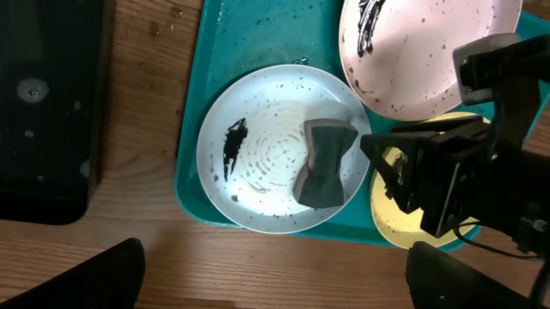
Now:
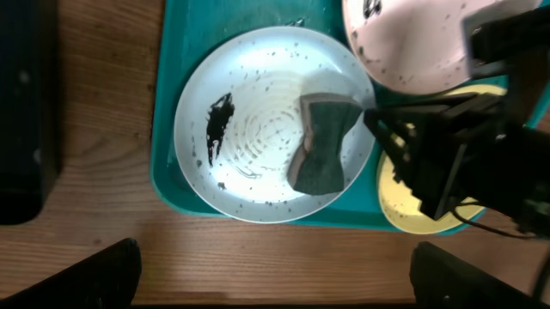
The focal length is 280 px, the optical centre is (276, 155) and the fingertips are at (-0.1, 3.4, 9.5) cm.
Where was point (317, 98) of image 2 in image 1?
[319, 123]
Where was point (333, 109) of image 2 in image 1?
[332, 132]
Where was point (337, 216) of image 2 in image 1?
[337, 230]
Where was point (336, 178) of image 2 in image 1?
[336, 194]
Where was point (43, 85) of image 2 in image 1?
[97, 110]
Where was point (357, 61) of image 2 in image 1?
[352, 92]
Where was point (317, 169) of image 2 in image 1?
[319, 185]
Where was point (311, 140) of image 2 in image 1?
[314, 159]
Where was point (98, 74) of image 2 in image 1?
[137, 101]
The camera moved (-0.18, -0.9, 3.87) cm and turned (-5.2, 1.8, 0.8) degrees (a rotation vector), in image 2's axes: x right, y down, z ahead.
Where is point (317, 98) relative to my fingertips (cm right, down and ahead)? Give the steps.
Match in image 1: (319, 123)
Lens distortion: small
Without the rotation = (319, 123) rotated by (5.2, -1.8, -0.8) degrees = (310, 97)
Parallax in x = 310 - 317 = -7 px, too small to triangulate
Depth by eye: about 24.8 cm
Right of the camera = (x - centre x) * depth / focal length = (317 - 276) * 24.8 / 280 = 3.6 cm
Down from the camera = (y - centre y) * depth / focal length = (98 - 155) * 24.8 / 280 = -5.0 cm
From the fingertips = (right, down, depth) - fingertips = (3.6, -5.0, 24.8) - (-0.1, 3.4, 9.5) = (3.7, -8.4, 15.3) cm
Is that point where the fingertips would close? no
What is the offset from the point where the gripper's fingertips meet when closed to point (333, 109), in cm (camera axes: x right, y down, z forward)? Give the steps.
Match in image 1: (332, 132)
Lens distortion: small
Without the rotation = (332, 132) rotated by (5.2, -1.8, -0.8) degrees = (323, 106)
Parallax in x = 323 - 333 = -10 px
Pixels from centre = 323 - 276 = 47 px
Depth = (focal length * move right - pixels from centre * move ahead) / parallax = (280 * (-0.18) - 47 * 3.87) / (-10) = (-50.4 - 181.89) / (-10) = -232.29 / (-10) = 23.2 cm
Right of the camera = (x - centre x) * depth / focal length = (333 - 276) * 23.2 / 280 = 4.7 cm
Down from the camera = (y - centre y) * depth / focal length = (109 - 155) * 23.2 / 280 = -3.8 cm
From the fingertips = (right, down, depth) - fingertips = (4.7, -3.8, 23.2) - (-0.1, 3.4, 9.5) = (4.8, -7.2, 13.7) cm
Is that point where the fingertips would close? no
